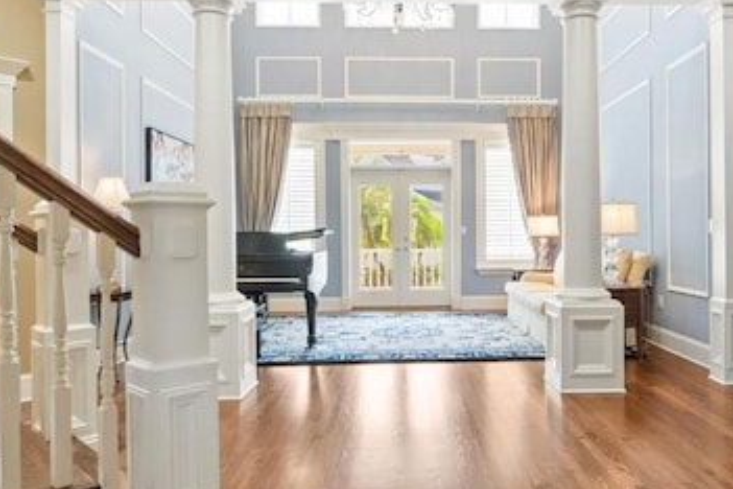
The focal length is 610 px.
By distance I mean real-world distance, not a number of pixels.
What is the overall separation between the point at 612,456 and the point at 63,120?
158 inches

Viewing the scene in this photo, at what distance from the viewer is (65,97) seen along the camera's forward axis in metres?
4.39

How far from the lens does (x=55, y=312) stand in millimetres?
1857

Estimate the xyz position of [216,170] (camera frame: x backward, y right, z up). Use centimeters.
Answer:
(-431, -100, 51)

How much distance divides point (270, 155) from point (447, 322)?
10.4ft

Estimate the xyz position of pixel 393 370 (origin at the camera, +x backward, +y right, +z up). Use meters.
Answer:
(-4.83, 0.24, -0.98)

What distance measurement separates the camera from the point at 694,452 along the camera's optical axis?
289cm

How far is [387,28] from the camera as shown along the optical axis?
8034 mm

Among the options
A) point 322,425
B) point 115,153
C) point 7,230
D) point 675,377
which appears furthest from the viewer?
point 115,153

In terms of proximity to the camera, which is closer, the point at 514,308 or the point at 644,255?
the point at 644,255

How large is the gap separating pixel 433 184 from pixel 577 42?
444cm

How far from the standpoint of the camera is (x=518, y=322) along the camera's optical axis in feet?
21.5

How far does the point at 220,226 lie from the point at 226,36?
52.1 inches

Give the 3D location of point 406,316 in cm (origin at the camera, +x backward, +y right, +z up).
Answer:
(-772, 54, -90)

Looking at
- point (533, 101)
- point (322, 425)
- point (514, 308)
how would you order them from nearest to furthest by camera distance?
point (322, 425)
point (514, 308)
point (533, 101)

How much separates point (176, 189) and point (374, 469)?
1.65 meters

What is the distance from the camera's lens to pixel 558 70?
7909 mm

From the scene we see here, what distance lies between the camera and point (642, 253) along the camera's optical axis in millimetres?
5524

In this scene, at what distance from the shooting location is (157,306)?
1.97m

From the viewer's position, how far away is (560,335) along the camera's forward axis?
4.02 m

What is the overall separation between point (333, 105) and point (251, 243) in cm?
321

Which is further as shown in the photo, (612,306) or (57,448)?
(612,306)

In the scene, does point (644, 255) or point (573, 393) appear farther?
point (644, 255)
